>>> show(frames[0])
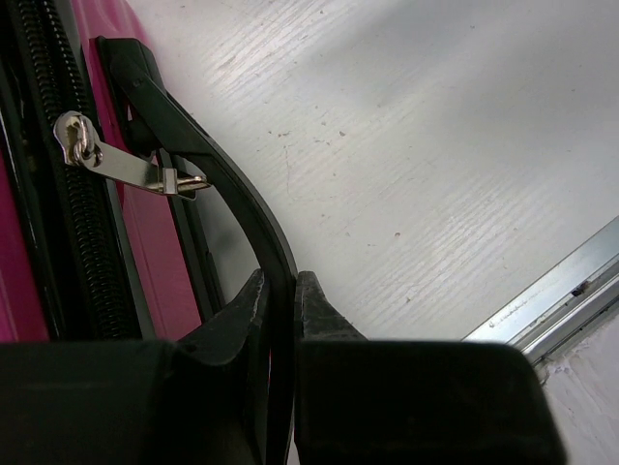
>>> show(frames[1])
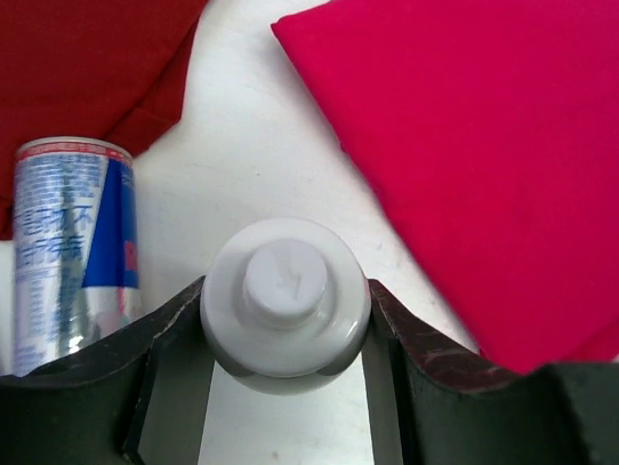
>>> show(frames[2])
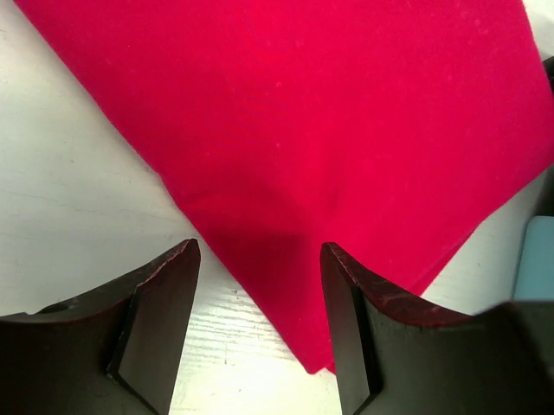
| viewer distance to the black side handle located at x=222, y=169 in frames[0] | 13.2 cm |
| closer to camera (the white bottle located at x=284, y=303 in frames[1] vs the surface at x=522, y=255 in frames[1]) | the white bottle located at x=284, y=303 in frames[1] |
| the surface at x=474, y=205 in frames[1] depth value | 24.3 cm |
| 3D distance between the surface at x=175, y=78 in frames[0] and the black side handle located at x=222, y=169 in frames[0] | 12.0 cm |
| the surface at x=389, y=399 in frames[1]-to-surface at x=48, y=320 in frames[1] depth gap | 9.0 cm |
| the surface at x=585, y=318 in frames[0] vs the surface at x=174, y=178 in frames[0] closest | the surface at x=174, y=178 in frames[0] |
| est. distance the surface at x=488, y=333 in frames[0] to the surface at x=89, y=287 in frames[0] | 19.9 cm |
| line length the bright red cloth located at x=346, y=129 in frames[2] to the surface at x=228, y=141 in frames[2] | 6.0 cm |
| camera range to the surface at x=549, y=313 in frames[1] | 23.2 cm |
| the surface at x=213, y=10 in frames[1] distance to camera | 27.3 cm |
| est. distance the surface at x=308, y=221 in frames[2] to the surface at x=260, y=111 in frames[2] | 5.7 cm |
